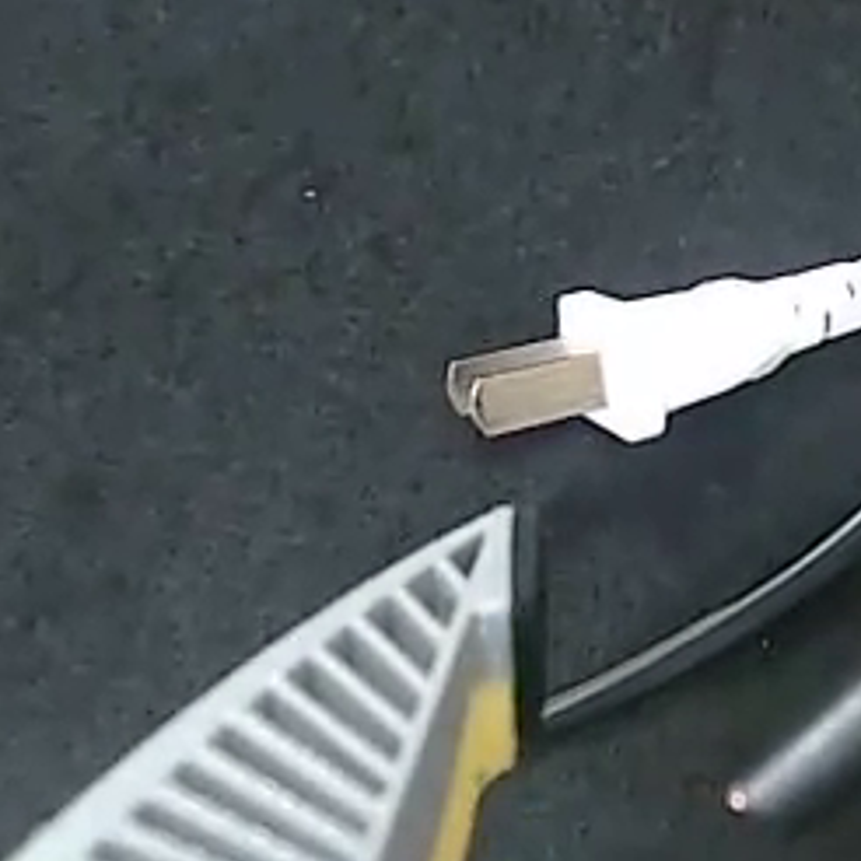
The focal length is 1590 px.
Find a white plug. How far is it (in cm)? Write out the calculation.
Pixel: (624, 365)
Edges: (448, 385), (827, 340)
Apparent span = √((827 - 448)² + (385 - 340)²) = 382 px
Physical span ≈ 4.4 cm
Depth = focal length · physical span / apparent span = 1590 · 4.4 / 382 = 18.3 cm
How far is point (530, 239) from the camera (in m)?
0.19
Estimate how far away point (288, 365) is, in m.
0.18
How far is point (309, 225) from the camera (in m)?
0.19
